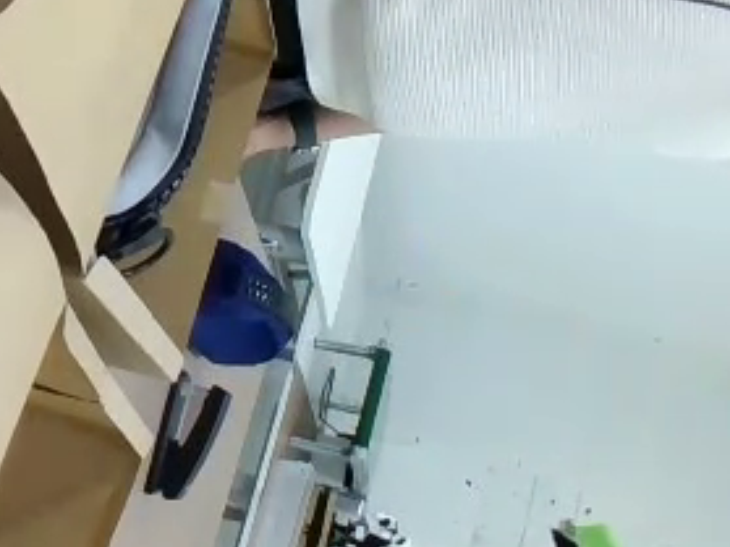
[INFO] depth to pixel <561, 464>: 3.682 meters
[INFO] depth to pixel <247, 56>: 0.620 meters
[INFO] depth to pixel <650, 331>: 3.774 meters
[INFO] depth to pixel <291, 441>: 2.287 meters
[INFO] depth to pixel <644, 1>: 0.755 meters
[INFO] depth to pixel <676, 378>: 3.752 meters
